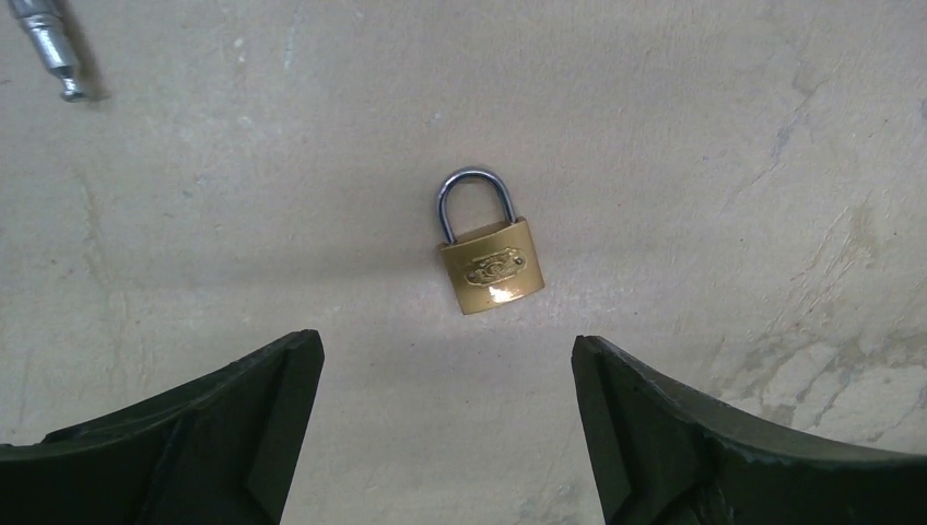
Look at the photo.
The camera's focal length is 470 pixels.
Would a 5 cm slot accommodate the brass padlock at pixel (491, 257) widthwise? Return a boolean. true
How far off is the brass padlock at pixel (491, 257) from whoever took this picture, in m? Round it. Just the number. 0.19
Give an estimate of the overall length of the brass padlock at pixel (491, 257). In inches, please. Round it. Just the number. 2
